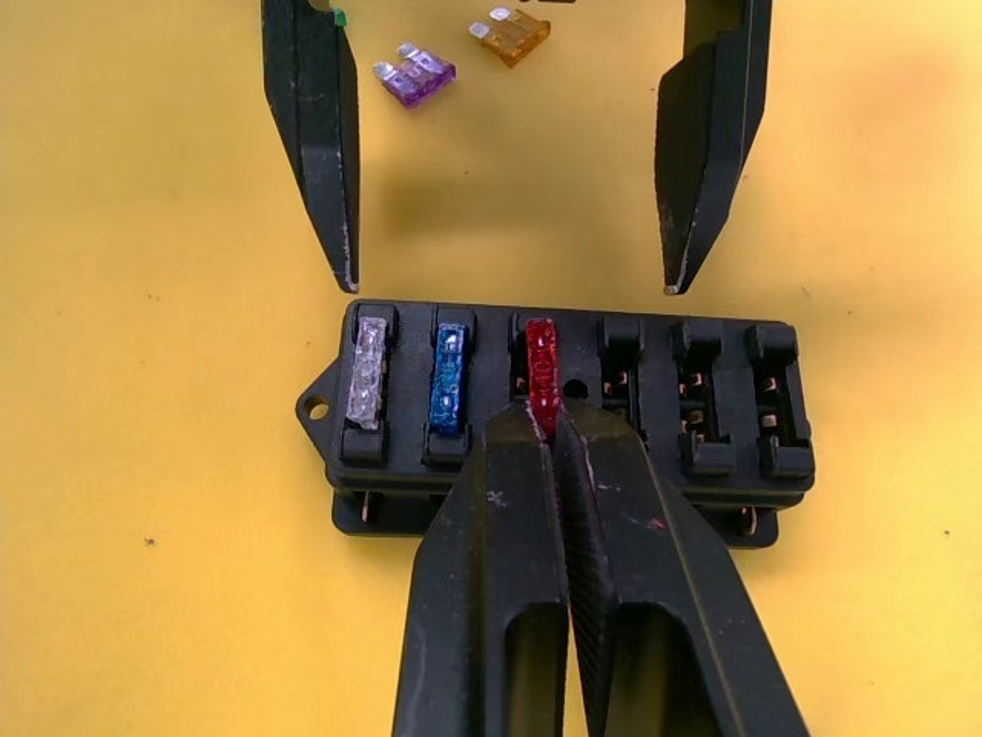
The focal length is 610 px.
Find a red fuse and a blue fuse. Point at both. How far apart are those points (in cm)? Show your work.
Red fuse: at (540, 330), depth: about 11.4 cm
Blue fuse: at (448, 361), depth: about 11.4 cm
Offset in the image plane: about 1.8 cm
Depth offset = 11.4 - 11.4 = 0.0 cm
Total distance = sqrt(offset in the image plane^2 + depth offset^2) = sqrt(1.8^2 + 0.0^2) = 1.8 cm
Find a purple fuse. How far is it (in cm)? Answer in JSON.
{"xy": [421, 76], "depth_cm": 17.0}
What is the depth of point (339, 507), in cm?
12.0
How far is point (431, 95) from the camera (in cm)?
17.3
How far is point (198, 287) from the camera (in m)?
0.146
